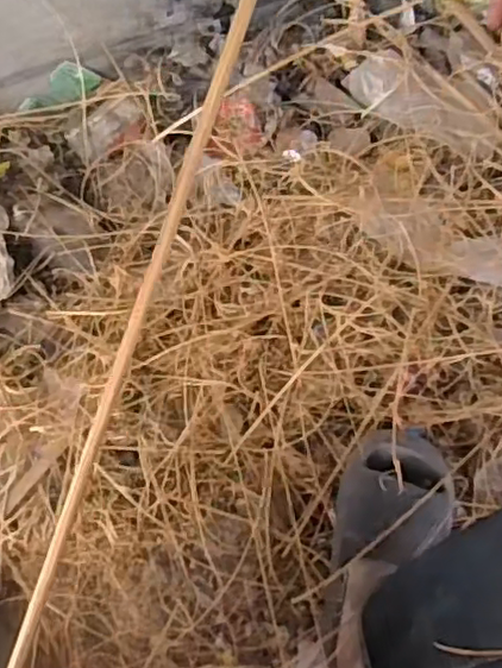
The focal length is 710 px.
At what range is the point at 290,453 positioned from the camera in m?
0.82

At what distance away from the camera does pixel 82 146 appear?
0.98 metres

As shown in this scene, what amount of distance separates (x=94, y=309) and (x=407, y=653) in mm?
524

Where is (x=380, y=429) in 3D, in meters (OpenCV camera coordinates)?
(0.143, 0.108, 0.810)

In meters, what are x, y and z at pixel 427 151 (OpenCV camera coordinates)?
(0.242, -0.253, 0.999)

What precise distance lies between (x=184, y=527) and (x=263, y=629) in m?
0.14

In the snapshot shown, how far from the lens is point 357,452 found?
793 mm

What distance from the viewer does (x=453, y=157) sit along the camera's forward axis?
3.258ft

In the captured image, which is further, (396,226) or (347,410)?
(396,226)

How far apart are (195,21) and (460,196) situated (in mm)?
451

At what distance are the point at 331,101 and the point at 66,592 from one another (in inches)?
29.58

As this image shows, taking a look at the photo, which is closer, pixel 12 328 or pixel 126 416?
pixel 126 416

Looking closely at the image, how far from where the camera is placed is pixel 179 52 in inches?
39.53

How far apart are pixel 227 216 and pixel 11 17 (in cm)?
37.8

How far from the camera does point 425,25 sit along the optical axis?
1.06m

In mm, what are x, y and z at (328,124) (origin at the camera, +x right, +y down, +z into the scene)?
(110, -304, 1031)

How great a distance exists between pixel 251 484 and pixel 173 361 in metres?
0.17

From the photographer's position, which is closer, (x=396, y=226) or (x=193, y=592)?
(x=193, y=592)

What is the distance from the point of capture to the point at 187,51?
1.01 m

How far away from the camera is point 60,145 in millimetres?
991

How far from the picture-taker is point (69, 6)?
2.950 feet
